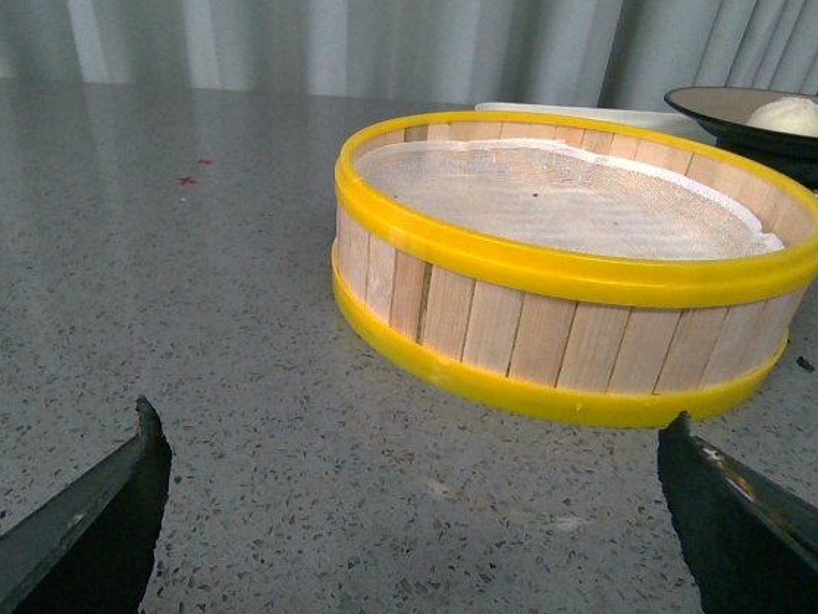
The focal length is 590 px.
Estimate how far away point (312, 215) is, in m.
0.388
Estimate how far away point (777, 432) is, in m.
0.221
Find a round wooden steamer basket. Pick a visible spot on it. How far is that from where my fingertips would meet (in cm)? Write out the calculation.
Where the fingertips would meet: pixel (407, 446), depth ≈ 10.2 cm
Round wooden steamer basket: pixel (522, 328), depth ≈ 20.7 cm
Ahead = object depth − fingertip depth = 20.7 − 10.2 = 10.5 cm
Right of the fingertips ≈ 5.0 cm
Down from the fingertips ≈ -1.9 cm
Straight-line distance = √(ahead² + right² + down²) = √(10.5² + 5.0² + (-1.9)²) = 11.8 cm
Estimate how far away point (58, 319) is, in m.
0.265
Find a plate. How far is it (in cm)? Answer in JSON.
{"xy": [792, 160], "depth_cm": 38.1}
